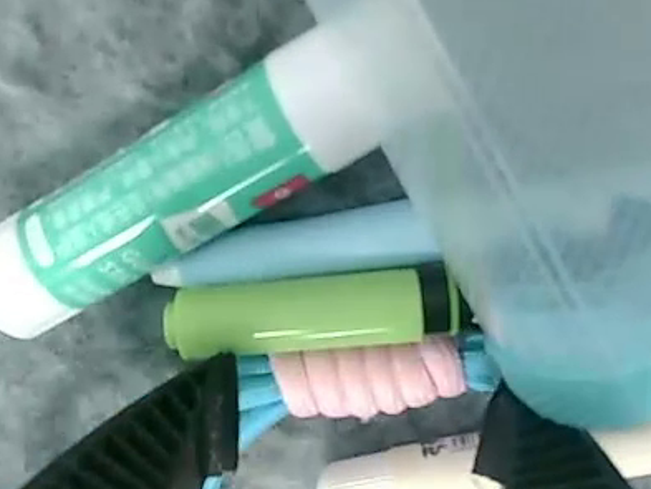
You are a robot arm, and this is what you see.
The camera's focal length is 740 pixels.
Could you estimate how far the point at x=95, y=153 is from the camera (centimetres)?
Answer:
13.2
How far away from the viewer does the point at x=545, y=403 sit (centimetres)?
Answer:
11.7
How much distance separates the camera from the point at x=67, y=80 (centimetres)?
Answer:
12.8
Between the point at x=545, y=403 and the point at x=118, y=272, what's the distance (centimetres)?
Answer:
7.2
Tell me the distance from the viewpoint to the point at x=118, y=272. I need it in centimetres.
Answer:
12.4
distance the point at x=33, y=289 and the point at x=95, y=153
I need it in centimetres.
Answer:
2.6
